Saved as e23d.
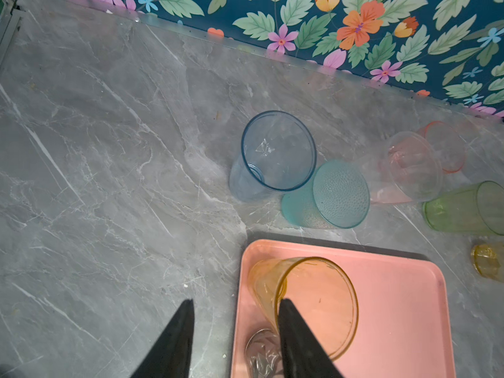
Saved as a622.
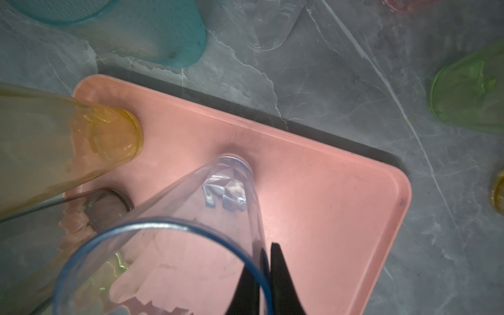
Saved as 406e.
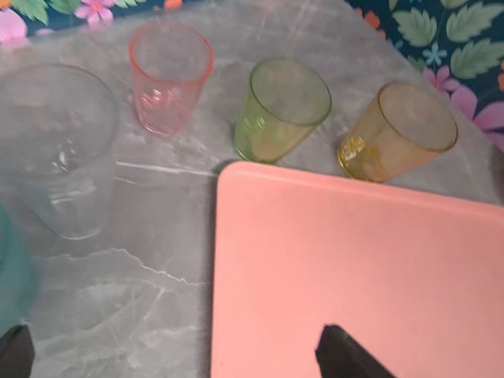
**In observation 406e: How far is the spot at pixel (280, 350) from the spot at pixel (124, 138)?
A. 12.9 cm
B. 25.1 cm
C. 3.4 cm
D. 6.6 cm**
B. 25.1 cm

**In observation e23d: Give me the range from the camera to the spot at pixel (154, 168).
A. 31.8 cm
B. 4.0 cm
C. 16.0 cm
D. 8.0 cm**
A. 31.8 cm

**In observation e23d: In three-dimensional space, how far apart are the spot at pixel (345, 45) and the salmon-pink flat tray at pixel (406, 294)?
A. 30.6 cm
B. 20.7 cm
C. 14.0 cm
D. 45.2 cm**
D. 45.2 cm

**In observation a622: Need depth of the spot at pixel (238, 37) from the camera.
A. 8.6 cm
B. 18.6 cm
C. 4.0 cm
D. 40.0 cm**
B. 18.6 cm

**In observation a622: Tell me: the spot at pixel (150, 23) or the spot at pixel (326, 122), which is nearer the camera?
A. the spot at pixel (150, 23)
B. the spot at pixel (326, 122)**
A. the spot at pixel (150, 23)

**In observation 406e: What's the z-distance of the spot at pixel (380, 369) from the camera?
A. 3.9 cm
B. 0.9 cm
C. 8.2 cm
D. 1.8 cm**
C. 8.2 cm

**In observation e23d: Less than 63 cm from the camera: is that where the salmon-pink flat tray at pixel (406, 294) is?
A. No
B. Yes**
B. Yes

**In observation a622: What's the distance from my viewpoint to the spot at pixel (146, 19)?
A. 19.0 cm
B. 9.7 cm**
B. 9.7 cm

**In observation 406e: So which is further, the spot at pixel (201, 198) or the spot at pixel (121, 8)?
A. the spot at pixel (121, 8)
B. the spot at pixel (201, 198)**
A. the spot at pixel (121, 8)

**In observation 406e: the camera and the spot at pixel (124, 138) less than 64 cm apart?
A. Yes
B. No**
A. Yes

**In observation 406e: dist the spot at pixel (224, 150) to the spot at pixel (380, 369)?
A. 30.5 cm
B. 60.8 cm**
A. 30.5 cm

